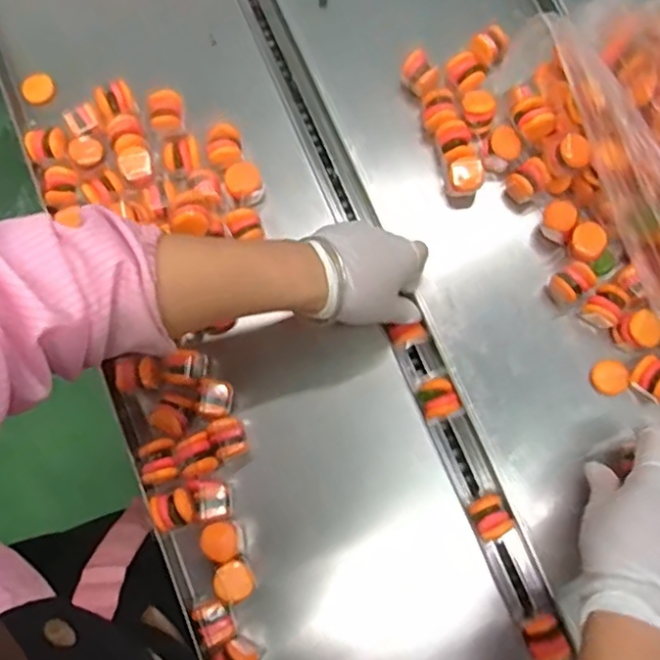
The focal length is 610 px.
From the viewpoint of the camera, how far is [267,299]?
16.19 inches

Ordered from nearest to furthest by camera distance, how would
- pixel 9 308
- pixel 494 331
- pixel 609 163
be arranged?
pixel 9 308, pixel 609 163, pixel 494 331

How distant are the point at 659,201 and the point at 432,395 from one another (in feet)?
0.742

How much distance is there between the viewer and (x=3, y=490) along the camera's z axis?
136.5cm

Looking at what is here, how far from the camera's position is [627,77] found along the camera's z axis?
0.478 meters

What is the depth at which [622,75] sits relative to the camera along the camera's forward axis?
0.481 m

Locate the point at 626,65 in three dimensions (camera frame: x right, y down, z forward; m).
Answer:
(0.233, -0.208, 0.479)

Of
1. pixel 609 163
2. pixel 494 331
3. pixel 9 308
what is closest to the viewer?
pixel 9 308

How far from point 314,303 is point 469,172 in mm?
199

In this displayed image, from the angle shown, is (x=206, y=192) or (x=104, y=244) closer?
(x=104, y=244)

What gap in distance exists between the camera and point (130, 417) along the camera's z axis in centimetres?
53.5

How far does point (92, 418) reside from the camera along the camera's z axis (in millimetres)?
1418

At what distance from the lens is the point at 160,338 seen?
15.51 inches

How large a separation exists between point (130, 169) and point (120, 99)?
70mm

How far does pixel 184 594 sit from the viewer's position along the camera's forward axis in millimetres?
478

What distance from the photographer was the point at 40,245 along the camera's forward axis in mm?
352

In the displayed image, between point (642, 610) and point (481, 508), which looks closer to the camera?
point (642, 610)

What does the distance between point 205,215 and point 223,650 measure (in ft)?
1.107

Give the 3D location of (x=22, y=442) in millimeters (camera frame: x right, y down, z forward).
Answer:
(-701, 256, 1407)

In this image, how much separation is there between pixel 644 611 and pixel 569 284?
0.255 metres

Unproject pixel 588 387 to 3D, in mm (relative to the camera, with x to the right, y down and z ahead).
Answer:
(215, 48, 502)

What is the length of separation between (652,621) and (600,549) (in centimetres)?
4.9

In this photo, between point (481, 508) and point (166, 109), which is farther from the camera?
point (166, 109)
